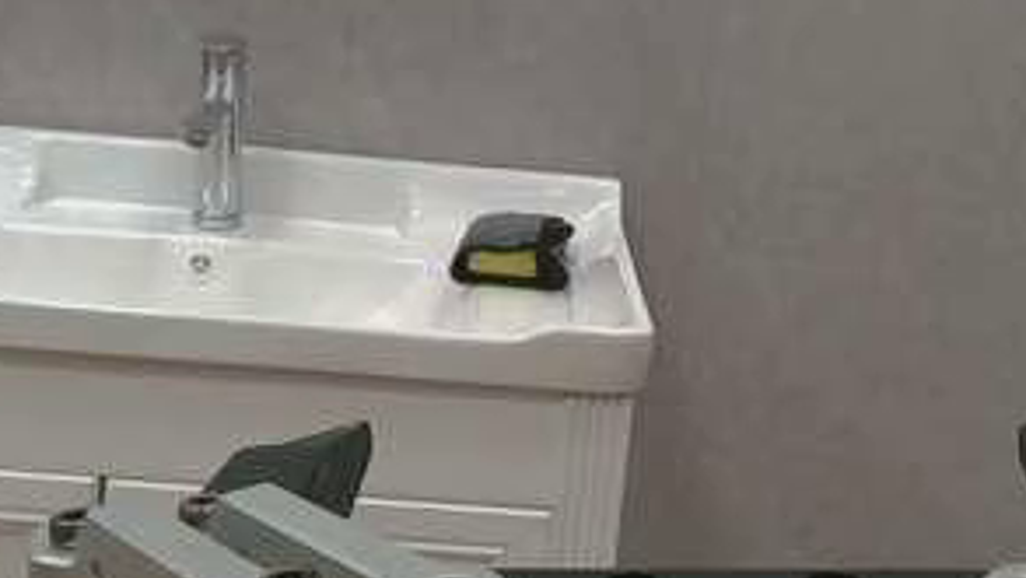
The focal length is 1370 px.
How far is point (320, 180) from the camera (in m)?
1.40
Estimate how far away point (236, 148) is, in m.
1.33
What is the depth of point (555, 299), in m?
1.20
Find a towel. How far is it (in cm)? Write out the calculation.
Position in the image: (513, 246)
Endpoints: (458, 246), (566, 255)
Size in pixels = sqrt((566 - 458)^2 + (255 - 246)^2) = 108 px
Real size ≈ 9.7 cm
Distance = focal length * real size / size in pixels = 1370 * 9.7 / 108 = 123.0 cm
